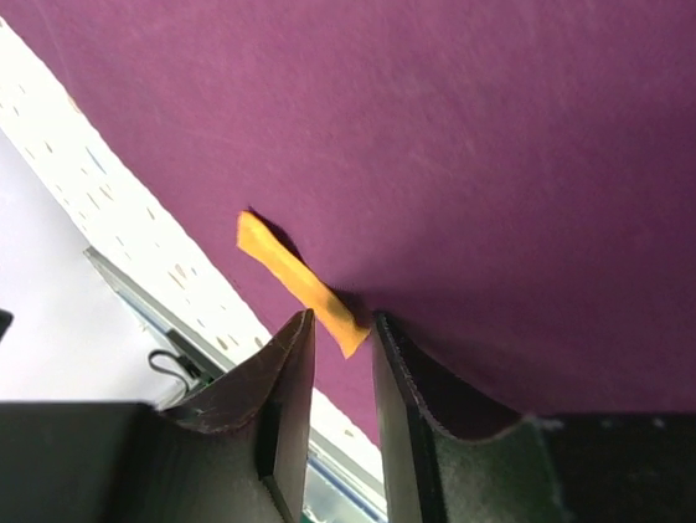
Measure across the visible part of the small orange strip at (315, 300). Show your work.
Real size ≈ 5.7 cm
Endpoints: (238, 221), (359, 345)
Apparent size = √((359 − 238)² + (345 − 221)²) = 173 px
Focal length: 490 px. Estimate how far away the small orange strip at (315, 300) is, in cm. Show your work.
Depth = focal length × real size ÷ apparent size = 490 × 5.7 ÷ 173 = 16.1 cm
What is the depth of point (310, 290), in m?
0.154
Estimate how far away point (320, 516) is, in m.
0.741
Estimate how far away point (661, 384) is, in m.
0.080
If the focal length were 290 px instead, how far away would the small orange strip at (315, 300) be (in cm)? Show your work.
Depth = focal length × real size ÷ apparent size = 290 × 5.7 ÷ 173 = 9.6 cm
